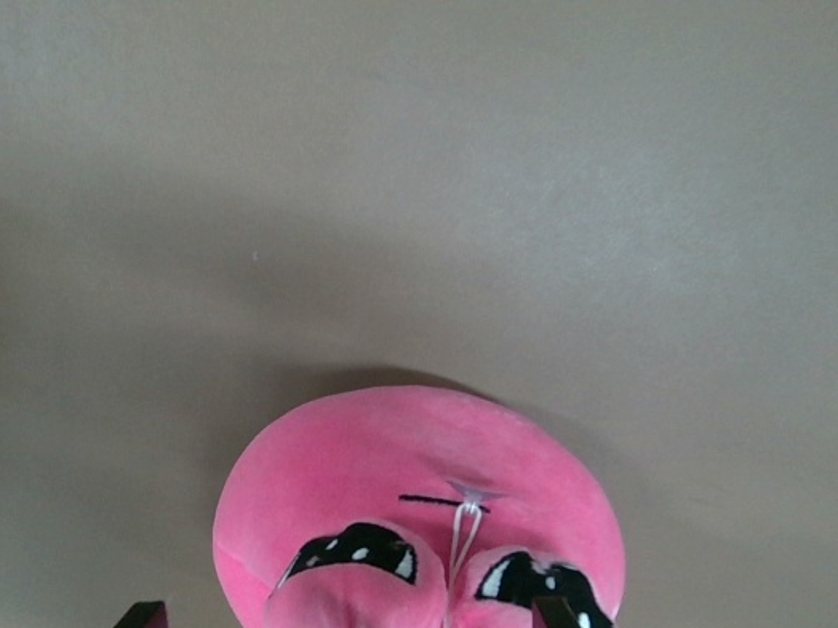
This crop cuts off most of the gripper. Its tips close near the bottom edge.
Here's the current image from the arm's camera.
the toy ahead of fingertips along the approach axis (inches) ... 1.3
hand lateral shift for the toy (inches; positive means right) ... 0.4
